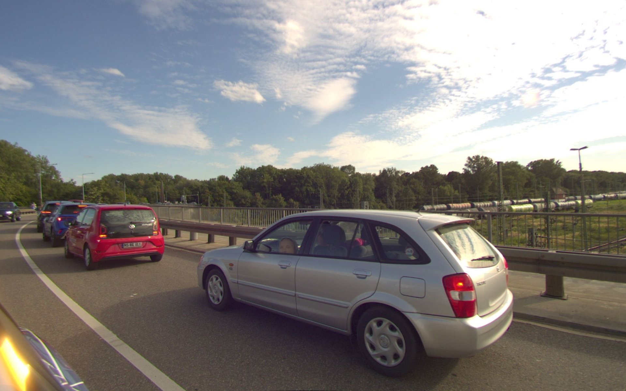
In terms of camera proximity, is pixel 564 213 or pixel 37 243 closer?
pixel 564 213

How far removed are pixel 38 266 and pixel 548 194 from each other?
40776 millimetres

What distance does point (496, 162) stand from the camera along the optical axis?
177 feet

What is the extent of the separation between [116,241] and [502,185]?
2352 inches

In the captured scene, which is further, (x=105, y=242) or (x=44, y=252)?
(x=44, y=252)

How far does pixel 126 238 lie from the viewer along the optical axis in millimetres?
7501

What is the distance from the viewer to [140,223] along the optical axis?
775 centimetres

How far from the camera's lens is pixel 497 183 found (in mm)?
54585

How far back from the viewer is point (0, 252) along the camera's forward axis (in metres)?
10.4

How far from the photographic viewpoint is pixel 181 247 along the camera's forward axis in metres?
10.8

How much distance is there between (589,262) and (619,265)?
0.90ft

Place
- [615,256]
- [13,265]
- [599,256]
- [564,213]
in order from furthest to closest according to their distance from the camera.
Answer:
[13,265]
[564,213]
[615,256]
[599,256]

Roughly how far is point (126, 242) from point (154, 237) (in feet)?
2.17

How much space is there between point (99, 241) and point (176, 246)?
404cm

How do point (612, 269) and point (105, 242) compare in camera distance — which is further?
point (105, 242)

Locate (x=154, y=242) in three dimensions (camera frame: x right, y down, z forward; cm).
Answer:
(-373, 114, 790)

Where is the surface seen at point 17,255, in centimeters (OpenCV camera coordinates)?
(-856, 176, 959)

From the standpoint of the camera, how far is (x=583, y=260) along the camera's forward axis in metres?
4.11

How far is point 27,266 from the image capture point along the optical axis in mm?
7943

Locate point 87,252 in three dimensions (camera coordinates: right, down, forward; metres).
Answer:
(-4.91, 1.26, 7.25)

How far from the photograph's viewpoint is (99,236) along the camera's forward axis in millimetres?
7223

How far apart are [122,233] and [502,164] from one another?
195ft

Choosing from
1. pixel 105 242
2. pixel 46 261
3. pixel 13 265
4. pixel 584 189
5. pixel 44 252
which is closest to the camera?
pixel 105 242
